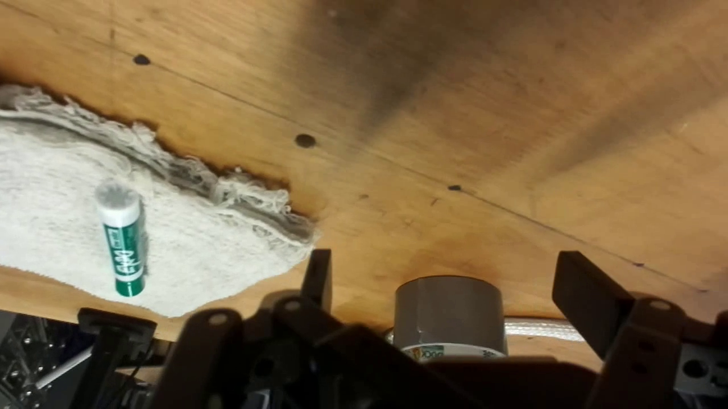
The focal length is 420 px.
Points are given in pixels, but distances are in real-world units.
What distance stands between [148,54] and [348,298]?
24.8 cm

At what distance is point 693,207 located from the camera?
206 millimetres

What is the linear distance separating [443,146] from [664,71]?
0.081 meters

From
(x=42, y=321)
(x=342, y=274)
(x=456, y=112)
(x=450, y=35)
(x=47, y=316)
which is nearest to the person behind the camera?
(x=450, y=35)

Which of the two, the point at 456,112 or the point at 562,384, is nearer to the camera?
the point at 562,384

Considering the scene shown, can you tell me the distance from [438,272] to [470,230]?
6.2cm

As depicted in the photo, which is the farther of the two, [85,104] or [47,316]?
[47,316]

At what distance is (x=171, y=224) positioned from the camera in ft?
0.735

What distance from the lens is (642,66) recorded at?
14.1cm

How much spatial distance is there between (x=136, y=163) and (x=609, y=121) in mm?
201

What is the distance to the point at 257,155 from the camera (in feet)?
0.646

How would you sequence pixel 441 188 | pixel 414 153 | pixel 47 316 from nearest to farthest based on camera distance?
pixel 414 153
pixel 441 188
pixel 47 316

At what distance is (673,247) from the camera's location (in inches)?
9.46

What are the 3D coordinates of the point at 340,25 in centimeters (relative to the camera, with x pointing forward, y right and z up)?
(13.7, -0.8, 6.0)

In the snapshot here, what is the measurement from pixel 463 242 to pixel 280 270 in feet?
0.373

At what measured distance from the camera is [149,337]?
0.481 metres

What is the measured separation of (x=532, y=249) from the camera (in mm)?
256

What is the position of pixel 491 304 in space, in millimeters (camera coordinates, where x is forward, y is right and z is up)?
(294, 88, -69)

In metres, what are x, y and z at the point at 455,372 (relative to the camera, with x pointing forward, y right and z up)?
(0.089, 0.019, -0.036)

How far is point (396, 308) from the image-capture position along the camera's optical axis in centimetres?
32.1

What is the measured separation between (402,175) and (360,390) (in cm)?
13.2

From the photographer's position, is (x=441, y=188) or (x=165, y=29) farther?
(x=441, y=188)

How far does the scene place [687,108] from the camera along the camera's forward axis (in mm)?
154
